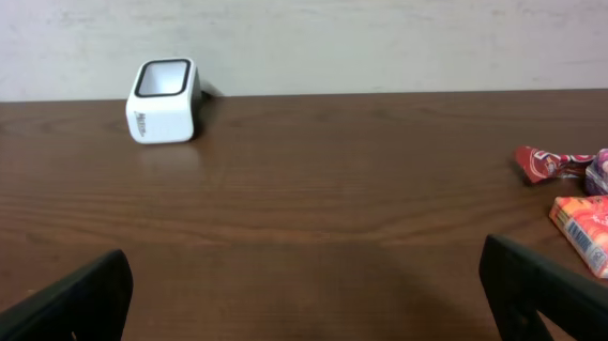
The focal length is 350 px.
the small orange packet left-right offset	Right: 25.3 centimetres
